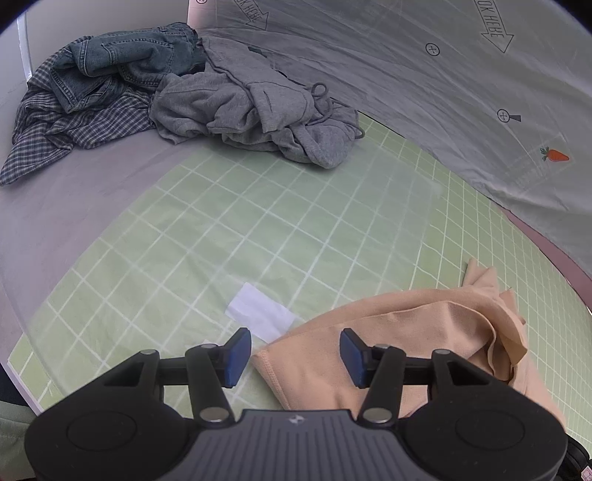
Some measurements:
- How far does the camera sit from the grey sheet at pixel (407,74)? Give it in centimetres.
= 41.2
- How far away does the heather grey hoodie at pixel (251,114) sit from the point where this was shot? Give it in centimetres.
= 29.7
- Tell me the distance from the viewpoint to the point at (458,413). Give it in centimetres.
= 5.4
